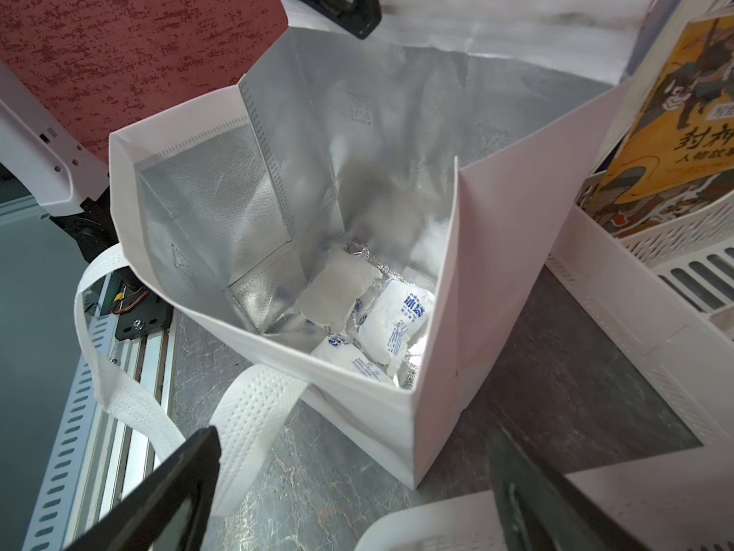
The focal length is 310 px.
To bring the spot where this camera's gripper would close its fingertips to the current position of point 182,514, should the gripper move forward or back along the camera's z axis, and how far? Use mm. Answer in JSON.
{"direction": "back", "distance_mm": 17}

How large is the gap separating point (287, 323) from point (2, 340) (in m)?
0.43

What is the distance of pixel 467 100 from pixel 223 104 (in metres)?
0.16

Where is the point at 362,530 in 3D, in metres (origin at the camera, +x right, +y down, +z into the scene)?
(-0.005, 0.202, 0.268)

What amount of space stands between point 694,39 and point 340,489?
42.1 centimetres

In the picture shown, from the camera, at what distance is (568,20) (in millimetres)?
125

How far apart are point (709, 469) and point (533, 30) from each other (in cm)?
24.1

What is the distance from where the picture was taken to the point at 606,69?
129mm

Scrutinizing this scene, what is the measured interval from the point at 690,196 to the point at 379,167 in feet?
1.06

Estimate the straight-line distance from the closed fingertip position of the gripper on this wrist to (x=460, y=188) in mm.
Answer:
88

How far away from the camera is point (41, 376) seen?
14.82 inches

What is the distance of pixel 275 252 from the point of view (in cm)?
31.9

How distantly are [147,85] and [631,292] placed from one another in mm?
764

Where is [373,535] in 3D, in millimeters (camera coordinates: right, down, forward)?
(3, 140, 182)

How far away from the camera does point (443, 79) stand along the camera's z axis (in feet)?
0.63

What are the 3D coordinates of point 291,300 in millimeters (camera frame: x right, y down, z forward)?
(-96, 29, 381)

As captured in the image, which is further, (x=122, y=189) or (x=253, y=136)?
(x=253, y=136)

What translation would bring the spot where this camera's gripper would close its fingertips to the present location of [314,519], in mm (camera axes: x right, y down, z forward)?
(-42, 152, 178)

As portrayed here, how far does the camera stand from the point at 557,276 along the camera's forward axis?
1.267 ft

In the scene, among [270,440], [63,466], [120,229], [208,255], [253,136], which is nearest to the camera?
[270,440]

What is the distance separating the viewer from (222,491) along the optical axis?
0.12 m

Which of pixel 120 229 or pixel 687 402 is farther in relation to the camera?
pixel 687 402

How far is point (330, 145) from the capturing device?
0.31m

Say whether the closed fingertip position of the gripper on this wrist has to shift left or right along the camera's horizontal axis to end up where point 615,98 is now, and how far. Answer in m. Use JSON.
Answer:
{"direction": "right", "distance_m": 0.106}

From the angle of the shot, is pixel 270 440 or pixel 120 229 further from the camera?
pixel 120 229

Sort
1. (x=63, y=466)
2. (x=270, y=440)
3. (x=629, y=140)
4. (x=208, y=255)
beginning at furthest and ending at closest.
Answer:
(x=63, y=466), (x=629, y=140), (x=208, y=255), (x=270, y=440)

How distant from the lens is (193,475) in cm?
8.0
